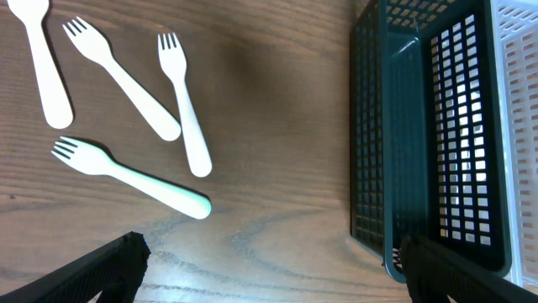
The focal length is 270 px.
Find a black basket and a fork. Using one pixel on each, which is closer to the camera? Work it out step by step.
Black basket: at (429, 189), depth ≈ 32.5 cm
Fork: at (81, 155), depth ≈ 25.3 cm
Compare the depths: 25.3 < 32.5
Closer to the camera: fork
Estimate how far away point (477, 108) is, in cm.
27.9
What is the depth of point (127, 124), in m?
0.271
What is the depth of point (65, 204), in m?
0.251
